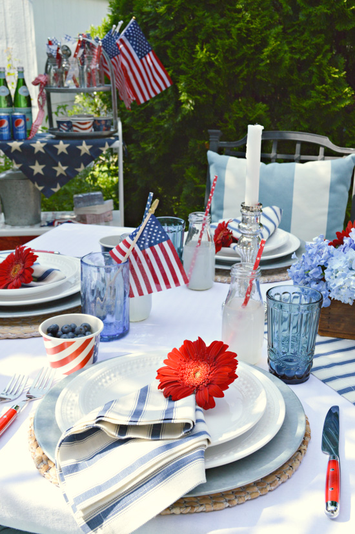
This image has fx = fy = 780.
- line length the gray charger plate located at (213, 474) to the glass bottle with straw located at (244, 312): 0.325 m
- the white dinner plate located at (142, 374) depth estimate: 1.065 m
- the glass bottle with straw located at (244, 312) vs the red striped paper straw located at (202, 228) nearer: The glass bottle with straw
- est. distance the white dinner plate located at (142, 374) to the woven rattan placemat located at (195, 500): 0.255 m
- the red striped paper straw located at (202, 228) / the knife with red handle located at (332, 462) distance: 0.631 m
- camera-to-knife with red handle distance: 0.903 m
- nearest pick (the gray charger plate located at (213, 474), point (16, 365)): The gray charger plate located at (213, 474)
- depth excess of point (295, 315) over point (233, 442): 0.172 m
